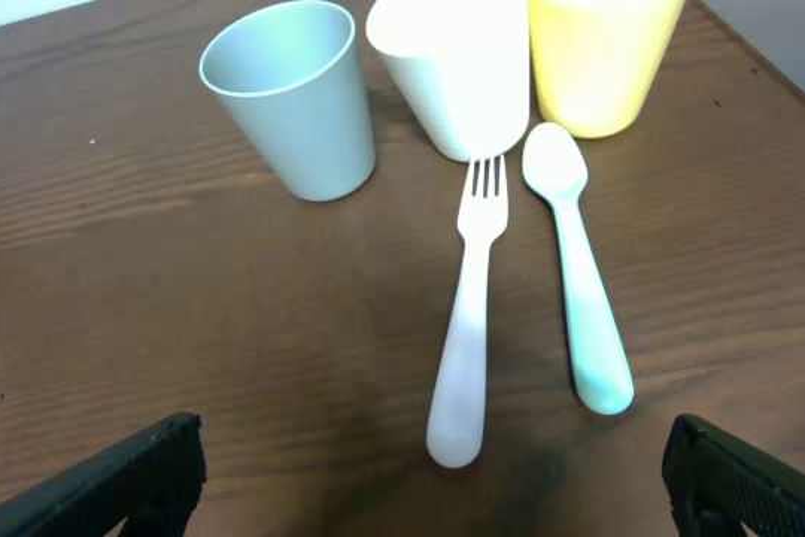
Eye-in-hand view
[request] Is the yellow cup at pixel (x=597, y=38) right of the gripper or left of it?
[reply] right
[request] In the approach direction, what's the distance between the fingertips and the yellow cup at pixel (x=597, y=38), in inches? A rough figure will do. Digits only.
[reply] 7
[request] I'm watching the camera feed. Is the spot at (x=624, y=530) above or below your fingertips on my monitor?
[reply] Below.
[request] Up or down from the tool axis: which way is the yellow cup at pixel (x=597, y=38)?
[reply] up
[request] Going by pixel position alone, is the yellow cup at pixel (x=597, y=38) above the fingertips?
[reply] Yes.
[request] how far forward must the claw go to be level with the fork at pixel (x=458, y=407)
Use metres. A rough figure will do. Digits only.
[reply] 0.08
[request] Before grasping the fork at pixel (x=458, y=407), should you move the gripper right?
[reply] Yes.
